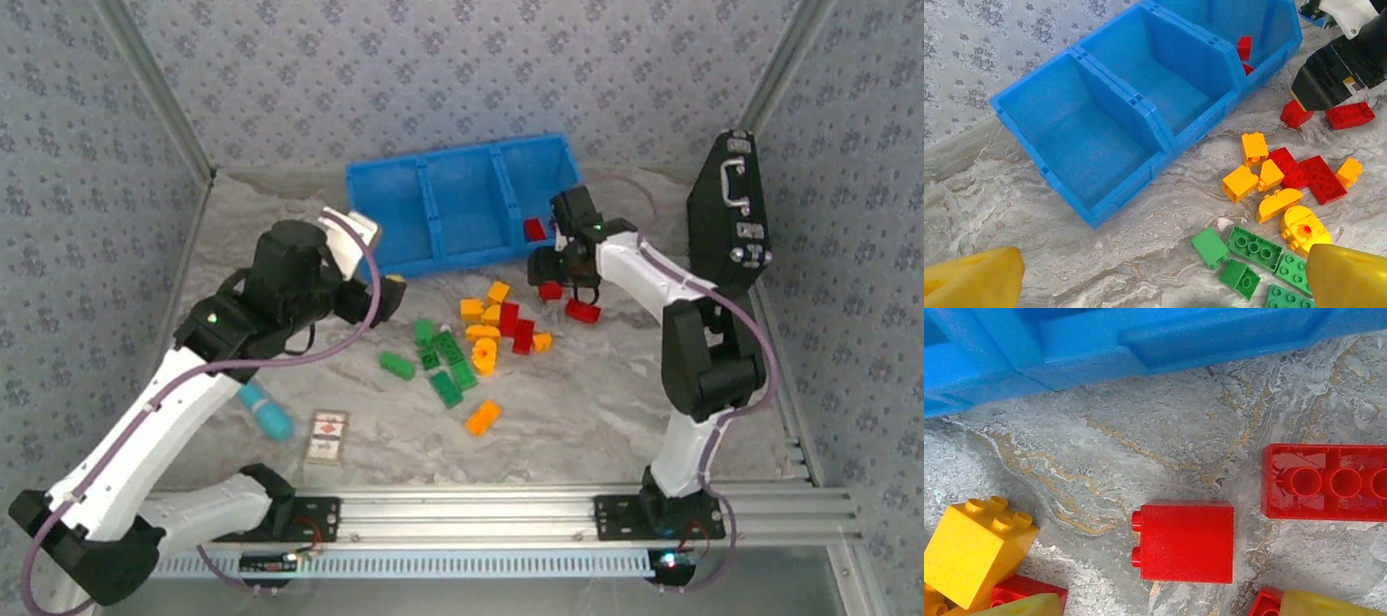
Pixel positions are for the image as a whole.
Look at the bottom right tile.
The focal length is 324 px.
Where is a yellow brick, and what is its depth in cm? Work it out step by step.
Position in the image: (973, 549)
Opposite edges: (938, 526), (1013, 572)
Size in the image = sqrt((1013 - 938)**2 + (572 - 526)**2) = 88 px
True size ~ 4.2 cm
Distance = focal length * true size / size in the image = 324 * 4.2 / 88 = 15.5 cm
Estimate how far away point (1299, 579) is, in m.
0.16
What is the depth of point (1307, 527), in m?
0.16
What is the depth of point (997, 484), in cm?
17.6
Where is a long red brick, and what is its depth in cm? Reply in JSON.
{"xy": [1345, 484], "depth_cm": 13.3}
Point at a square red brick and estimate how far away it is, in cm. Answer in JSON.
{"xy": [1183, 543], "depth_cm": 13.3}
